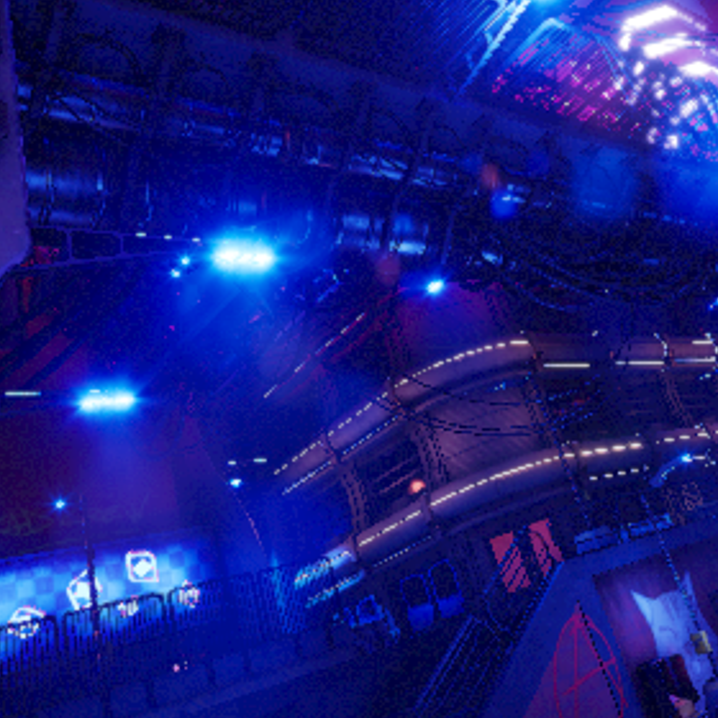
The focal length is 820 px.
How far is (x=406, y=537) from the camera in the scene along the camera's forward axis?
33.0 metres

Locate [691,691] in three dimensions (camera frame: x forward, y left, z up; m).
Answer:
(20.53, -8.04, -7.75)

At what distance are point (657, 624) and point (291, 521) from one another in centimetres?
2110

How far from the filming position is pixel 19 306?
1218 inches

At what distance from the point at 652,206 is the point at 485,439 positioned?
13906mm

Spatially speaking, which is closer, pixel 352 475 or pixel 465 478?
pixel 465 478

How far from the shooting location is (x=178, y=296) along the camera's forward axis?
26.1 metres

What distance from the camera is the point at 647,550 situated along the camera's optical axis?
2280 centimetres

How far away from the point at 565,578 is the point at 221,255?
13.8 m

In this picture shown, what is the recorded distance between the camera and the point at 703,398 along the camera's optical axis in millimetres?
41318

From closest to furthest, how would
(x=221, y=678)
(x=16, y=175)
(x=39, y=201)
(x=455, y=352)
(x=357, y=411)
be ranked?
1. (x=16, y=175)
2. (x=39, y=201)
3. (x=221, y=678)
4. (x=455, y=352)
5. (x=357, y=411)

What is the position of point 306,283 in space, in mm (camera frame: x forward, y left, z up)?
(22201, 1319, 2149)

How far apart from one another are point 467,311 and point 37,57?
2492cm

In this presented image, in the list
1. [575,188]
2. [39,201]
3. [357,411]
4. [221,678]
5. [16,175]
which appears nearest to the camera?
[16,175]

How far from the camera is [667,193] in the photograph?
774 inches

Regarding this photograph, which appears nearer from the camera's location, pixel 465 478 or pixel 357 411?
pixel 465 478

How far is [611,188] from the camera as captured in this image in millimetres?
19721

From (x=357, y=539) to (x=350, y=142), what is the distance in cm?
2407

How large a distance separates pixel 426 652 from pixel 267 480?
1733 cm

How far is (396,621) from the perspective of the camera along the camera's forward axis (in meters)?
34.6

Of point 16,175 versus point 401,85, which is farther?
point 401,85

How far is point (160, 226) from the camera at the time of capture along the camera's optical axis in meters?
12.8

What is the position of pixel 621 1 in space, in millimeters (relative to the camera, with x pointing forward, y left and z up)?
(51274, -17984, 24405)
